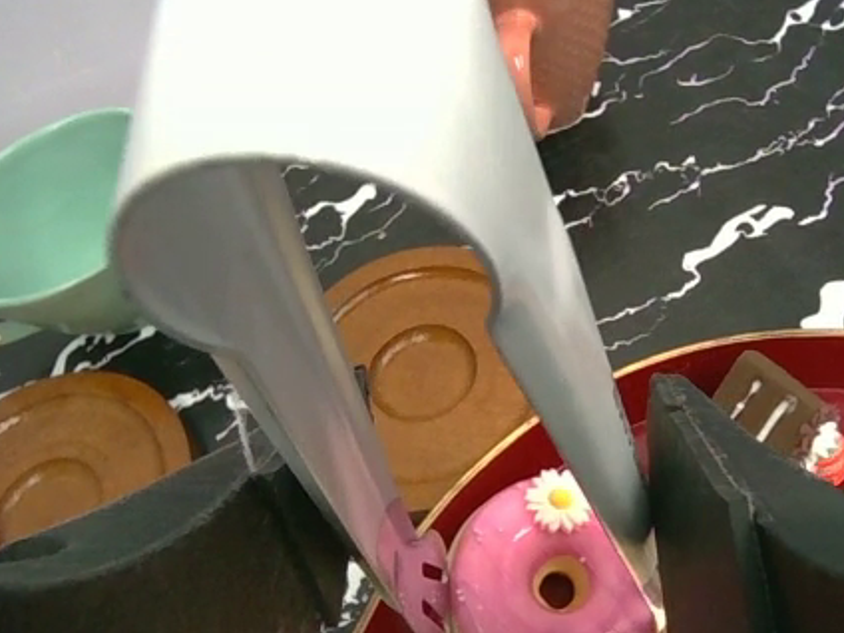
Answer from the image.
Q: If a marble started at the teal cup near (28,213) and rolled straight toward the left edge of the photo, would it cross the photo's centre line?
A: No.
Q: Starting at the teal cup near (28,213) and applying the offset to the pink doughnut near (556,630) twice, on which side of the pink doughnut near (556,630) do you land, left or right?
A: Right.
Q: Which border of the frame, left or right, lies furthest from the pink doughnut near (556,630)?
A: Left.
